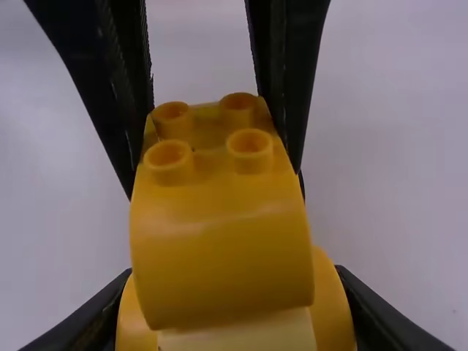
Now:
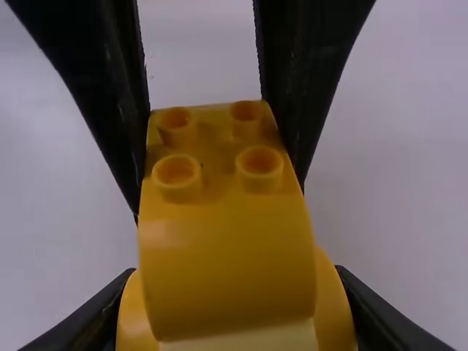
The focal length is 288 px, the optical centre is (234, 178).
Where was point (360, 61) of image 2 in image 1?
[340, 54]
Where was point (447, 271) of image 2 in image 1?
[415, 231]
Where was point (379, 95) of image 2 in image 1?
[357, 83]
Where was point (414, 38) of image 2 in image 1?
[391, 31]
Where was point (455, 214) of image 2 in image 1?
[424, 183]
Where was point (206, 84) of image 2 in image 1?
[196, 78]
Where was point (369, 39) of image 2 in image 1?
[349, 34]
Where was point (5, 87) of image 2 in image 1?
[5, 87]
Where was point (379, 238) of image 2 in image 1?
[355, 205]
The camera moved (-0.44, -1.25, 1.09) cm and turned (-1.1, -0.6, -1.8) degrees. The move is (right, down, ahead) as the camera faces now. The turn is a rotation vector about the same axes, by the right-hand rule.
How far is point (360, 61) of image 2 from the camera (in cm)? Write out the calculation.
Match in image 1: (340, 54)
Lens distortion: small
Without the rotation = (340, 54) rotated by (1.1, 0.6, 1.8) degrees = (348, 50)
Parallax in x = 348 - 360 = -12 px
Pixels from centre = 348 - 234 = 114 px
Depth = (focal length * move right - pixels from centre * move ahead) / parallax = (288 * (-0.44) - 114 * 1.09) / (-12) = (-126.72 - 124.26) / (-12) = -250.98 / (-12) = 20.9 cm
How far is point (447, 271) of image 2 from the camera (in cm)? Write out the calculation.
Match in image 1: (415, 231)
Lens distortion: small
Without the rotation = (415, 231) rotated by (1.1, 0.6, 1.8) degrees = (417, 231)
Parallax in y = 231 - 271 = -40 px
Pixels from centre = 231 - 178 = 53 px
Depth = (focal length * move down - pixels from centre * move ahead) / parallax = (288 * (-1.25) - 53 * 1.09) / (-40) = (-360 - 57.77) / (-40) = -417.77 / (-40) = 10.4 cm
